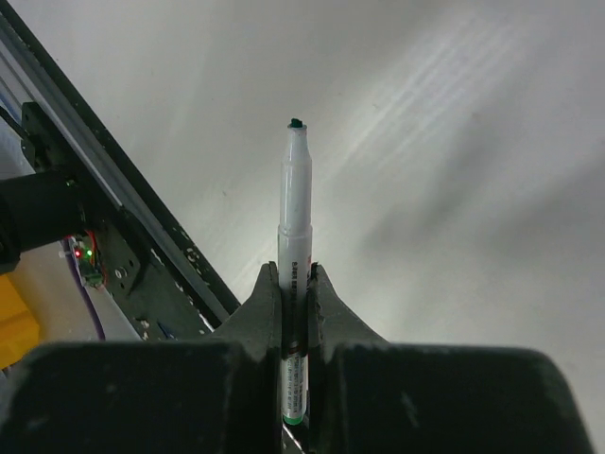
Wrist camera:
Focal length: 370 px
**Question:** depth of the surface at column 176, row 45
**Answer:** around 21.5 cm

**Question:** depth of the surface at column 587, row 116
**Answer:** around 11.7 cm

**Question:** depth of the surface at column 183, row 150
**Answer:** around 24.3 cm

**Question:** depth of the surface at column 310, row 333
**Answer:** around 8.3 cm

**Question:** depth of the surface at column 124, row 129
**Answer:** around 27.7 cm

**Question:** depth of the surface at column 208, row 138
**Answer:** around 22.5 cm

